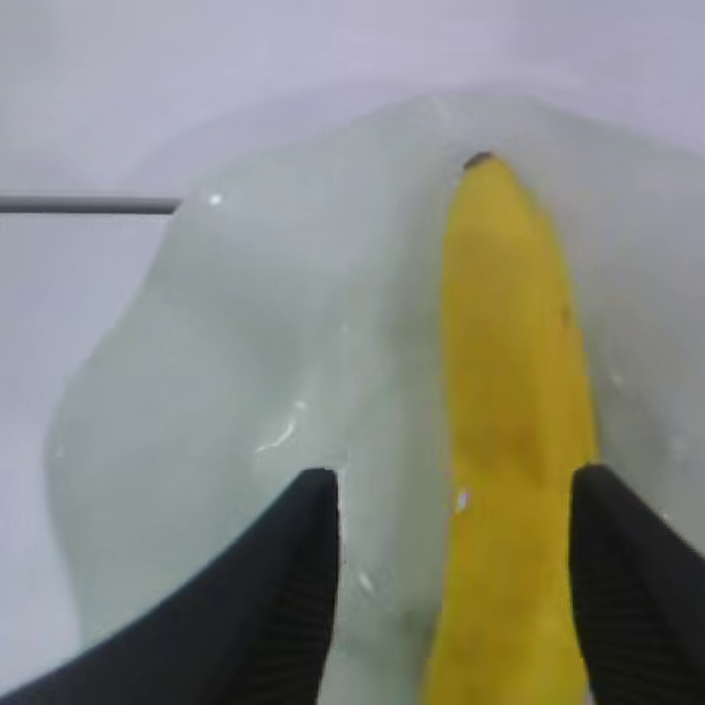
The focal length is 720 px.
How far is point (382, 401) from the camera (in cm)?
22.5
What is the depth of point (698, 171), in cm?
25.3
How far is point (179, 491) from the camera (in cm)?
21.9
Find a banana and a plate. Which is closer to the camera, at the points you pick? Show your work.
Banana: at (514, 442), depth ~ 18.6 cm
Plate: at (209, 442), depth ~ 22.1 cm
Compare the depths: 18.6 < 22.1
Closer to the camera: banana
